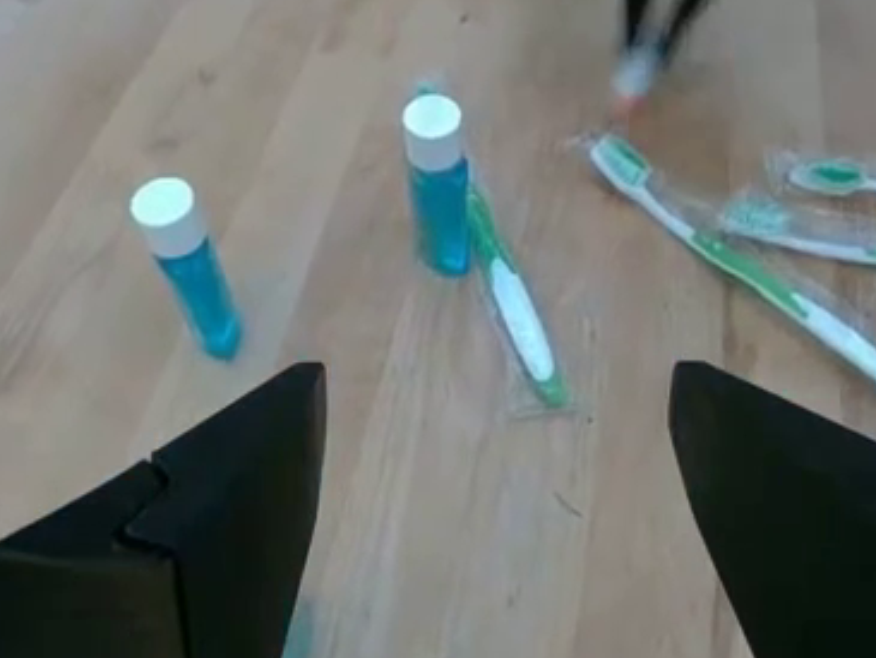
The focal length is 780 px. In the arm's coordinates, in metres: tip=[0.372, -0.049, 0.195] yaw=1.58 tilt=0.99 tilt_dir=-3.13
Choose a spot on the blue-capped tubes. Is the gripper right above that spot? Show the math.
Blue-capped tubes: pixel (435, 183)
Where the gripper would land: (462, 654)
Gap right in the picture ≈ -0.009 m
Gap up in the picture ≈ 0.156 m
Picture right, in the arm's axes = (cos(yaw), sin(yaw)) = (cos(1.58), sin(1.58)) = (-0.009, 1.000)
Picture up, in the arm's axes = (-sin(yaw), cos(yaw)) = (-1.000, -0.009)
Move = gap right * picture right + gap up * picture up = -0.009 * (-0.009, 1.000) + 0.156 * (-1.000, -0.009) = (-0.156, -0.010) m
Goal = tip + move = (0.372, -0.049) + (-0.156, -0.010) = (0.216, -0.059) m
Distance to move = sqrt((-0.156)^2 + (-0.010)^2) = 0.156 m
Lined up (within 0.02 m)? 0.156 >= 0.02, so no
